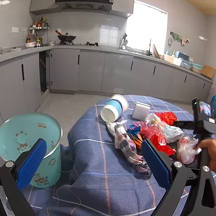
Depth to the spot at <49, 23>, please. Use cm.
163

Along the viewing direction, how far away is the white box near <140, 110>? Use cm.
40

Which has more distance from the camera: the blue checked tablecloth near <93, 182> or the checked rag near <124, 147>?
checked rag

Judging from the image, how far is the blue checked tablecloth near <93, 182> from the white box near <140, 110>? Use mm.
289

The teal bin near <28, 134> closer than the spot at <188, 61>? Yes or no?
yes

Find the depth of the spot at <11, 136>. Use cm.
28

